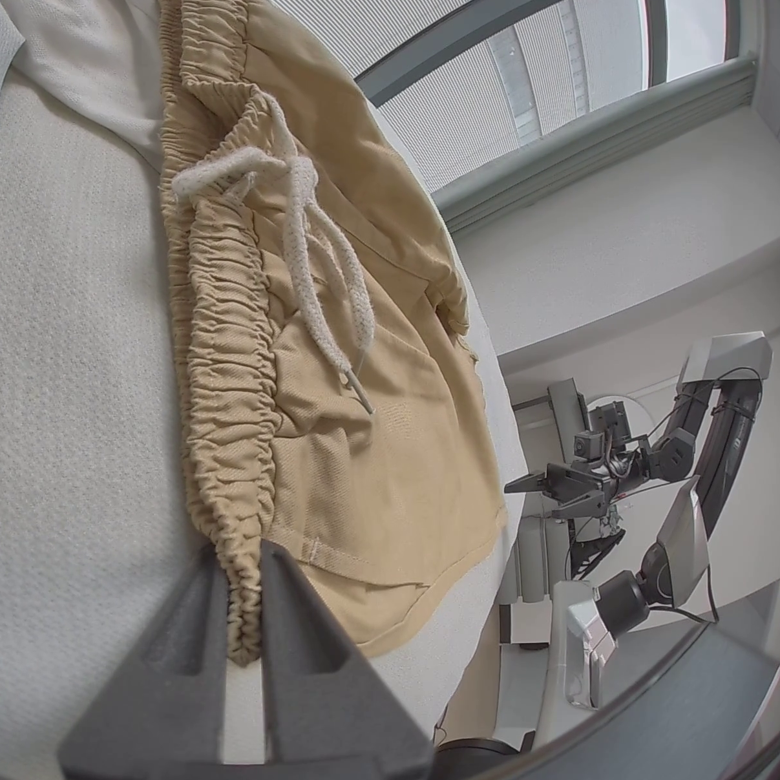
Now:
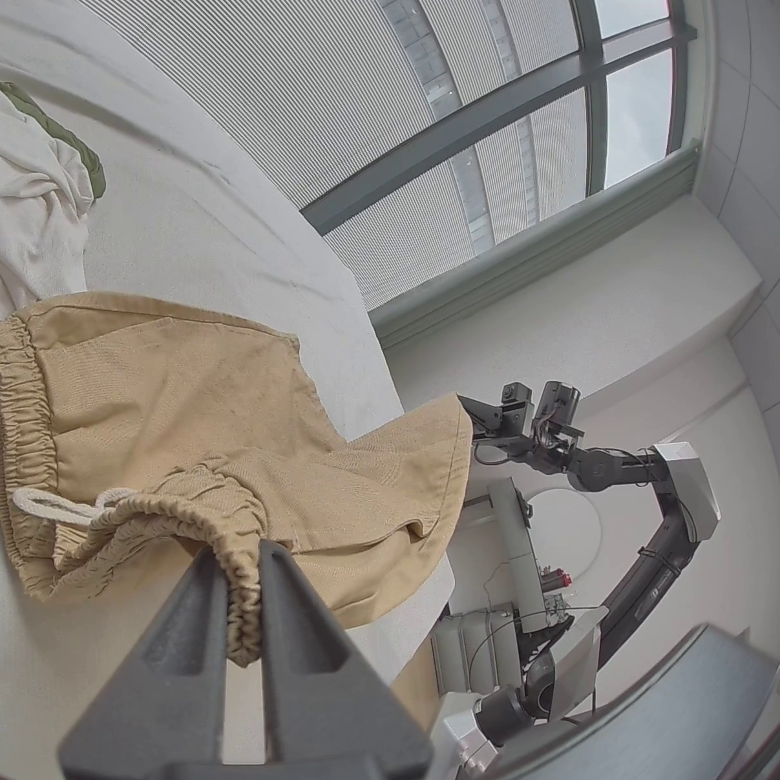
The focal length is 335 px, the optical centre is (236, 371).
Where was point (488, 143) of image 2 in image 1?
[530, 29]
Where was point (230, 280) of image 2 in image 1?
hidden
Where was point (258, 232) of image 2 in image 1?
hidden
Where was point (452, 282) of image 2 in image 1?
[500, 171]
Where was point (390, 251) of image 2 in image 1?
[434, 137]
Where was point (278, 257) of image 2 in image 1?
hidden
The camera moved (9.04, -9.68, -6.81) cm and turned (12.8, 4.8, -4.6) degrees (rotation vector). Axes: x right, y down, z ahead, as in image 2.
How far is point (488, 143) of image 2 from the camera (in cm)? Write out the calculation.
In image 1: (530, 29)
Lens distortion: too large to triangulate
Depth by eye ≈ 103.1 cm
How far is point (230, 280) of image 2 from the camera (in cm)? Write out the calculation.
In image 1: hidden, so can't triangulate
Depth by eye ≈ 48.5 cm
